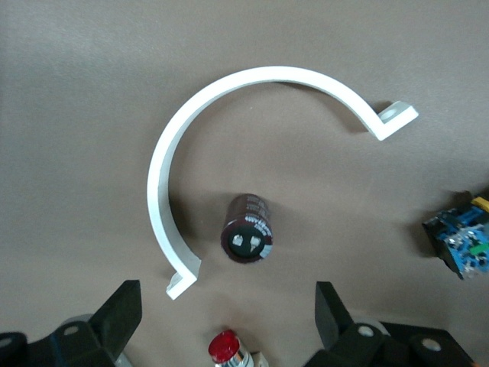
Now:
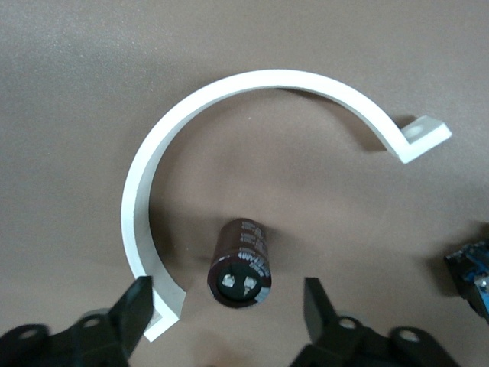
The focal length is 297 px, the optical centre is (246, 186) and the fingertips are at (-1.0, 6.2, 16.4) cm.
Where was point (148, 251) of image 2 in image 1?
[169, 224]
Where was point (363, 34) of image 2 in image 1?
[344, 34]
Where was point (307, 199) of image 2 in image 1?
[302, 175]
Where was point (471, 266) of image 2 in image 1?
[442, 227]
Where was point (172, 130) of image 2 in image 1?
[187, 120]
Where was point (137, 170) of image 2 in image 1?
[159, 155]
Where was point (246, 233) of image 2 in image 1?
[251, 204]
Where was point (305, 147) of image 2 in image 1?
[299, 131]
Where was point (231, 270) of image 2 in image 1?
[239, 231]
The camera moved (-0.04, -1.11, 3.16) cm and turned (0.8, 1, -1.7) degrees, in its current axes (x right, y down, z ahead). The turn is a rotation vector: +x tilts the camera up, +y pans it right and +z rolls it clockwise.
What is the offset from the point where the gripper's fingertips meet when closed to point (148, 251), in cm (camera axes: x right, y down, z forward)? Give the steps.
Same point in image 1: (169, 224)
Lens distortion: small
With the camera's turn undone = (169, 224) rotated by (-0.8, -1, 1.7) degrees = (162, 226)
Parallax in y = 226 - 251 = -25 px
Pixels from centre = 226 - 186 = 40 px
Depth = (focal length · move down - pixels from centre · move ahead) / parallax = (297 · (-1.11) - 40 · 3.16) / (-25) = (-329.67 - 126.4) / (-25) = -456.07 / (-25) = 18.2 cm
Right of the camera = (x - centre x) · depth / focal length = (148 - 246) · 18.2 / 297 = -6.0 cm
Down from the camera = (y - centre y) · depth / focal length = (251 - 186) · 18.2 / 297 = 4.0 cm
Offset = (right, down, depth) - fingertips = (-6.0, 4.0, 18.2) - (-1.0, 6.2, 16.4) = (-5.0, -2.2, 1.8) cm
Between the fingers? no
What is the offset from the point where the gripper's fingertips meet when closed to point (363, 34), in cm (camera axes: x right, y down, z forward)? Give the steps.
Same point in image 1: (344, 34)
Lens distortion: small
With the camera's turn undone = (344, 34) rotated by (-0.8, -1, 1.7) degrees = (342, 43)
Parallax in x = 342 - 363 = -21 px
Pixels from centre = 342 - 246 = 96 px
Depth = (focal length · move right - pixels from centre · move ahead) / parallax = (297 · (-0.04) - 96 · 3.16) / (-21) = (-11.88 - 303.36) / (-21) = -315.24 / (-21) = 15.0 cm
Right of the camera = (x - centre x) · depth / focal length = (363 - 246) · 15.0 / 297 = 5.9 cm
Down from the camera = (y - centre y) · depth / focal length = (34 - 186) · 15.0 / 297 = -7.7 cm
Offset = (right, down, depth) - fingertips = (5.9, -7.7, 15.0) - (-1.0, 6.2, 16.4) = (6.9, -13.9, -1.4) cm
Between the fingers? no
